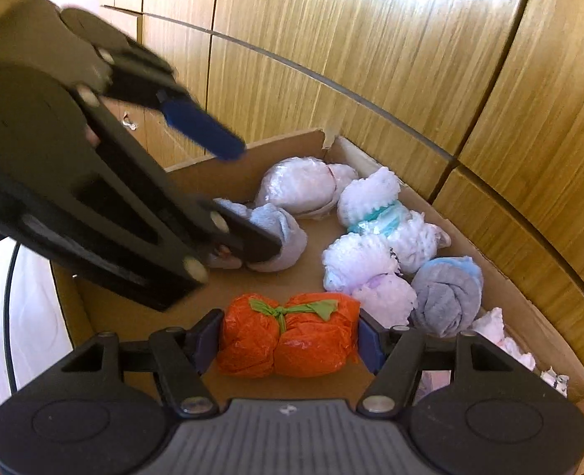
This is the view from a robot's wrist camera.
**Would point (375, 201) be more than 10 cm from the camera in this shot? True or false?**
True.

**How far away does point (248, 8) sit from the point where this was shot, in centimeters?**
About 24.4 cm.

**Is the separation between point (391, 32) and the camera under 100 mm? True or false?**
False.

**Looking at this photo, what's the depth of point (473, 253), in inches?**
About 7.1 in.

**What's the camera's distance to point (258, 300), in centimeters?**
About 12.0 cm.

